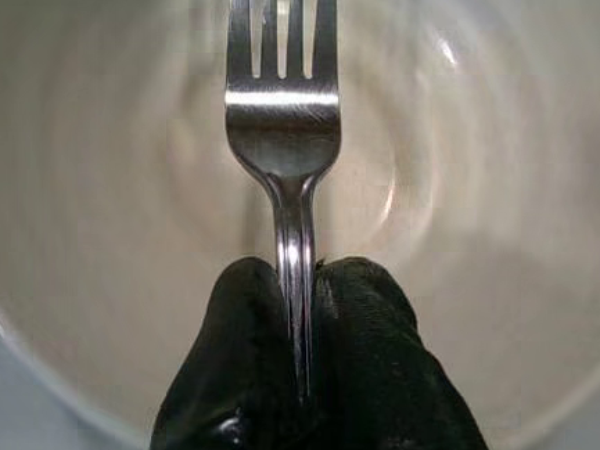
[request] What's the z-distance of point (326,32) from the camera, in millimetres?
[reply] 129 mm
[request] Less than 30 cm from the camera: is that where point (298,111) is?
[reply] yes
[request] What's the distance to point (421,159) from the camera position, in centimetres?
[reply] 17.4 cm
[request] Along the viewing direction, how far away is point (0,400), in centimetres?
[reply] 15.0 cm
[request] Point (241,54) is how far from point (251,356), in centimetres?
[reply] 7.8 cm
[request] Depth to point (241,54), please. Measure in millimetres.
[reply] 125 mm
